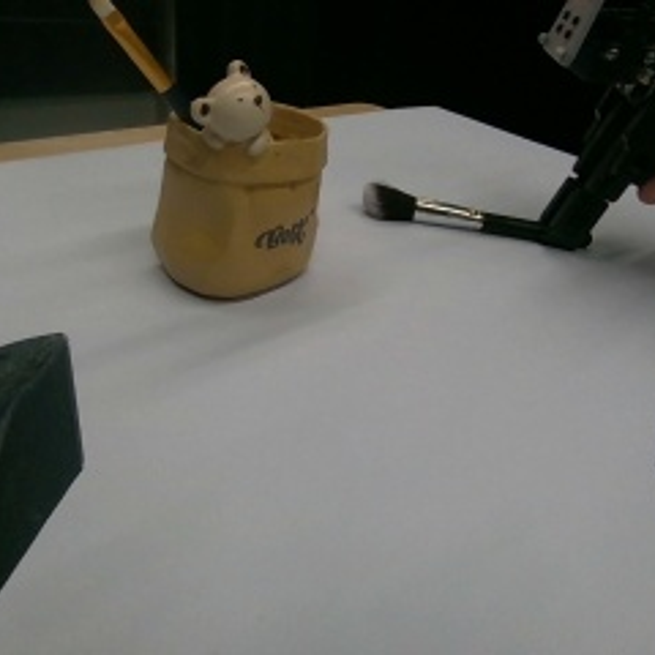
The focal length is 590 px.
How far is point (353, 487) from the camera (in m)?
0.202
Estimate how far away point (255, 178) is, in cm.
25.8
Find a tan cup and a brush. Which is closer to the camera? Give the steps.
Tan cup: pixel (233, 227), depth ~ 26.8 cm
Brush: pixel (121, 25), depth ~ 22.6 cm
Depths: 22.6 < 26.8
Answer: brush
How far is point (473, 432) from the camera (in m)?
0.232
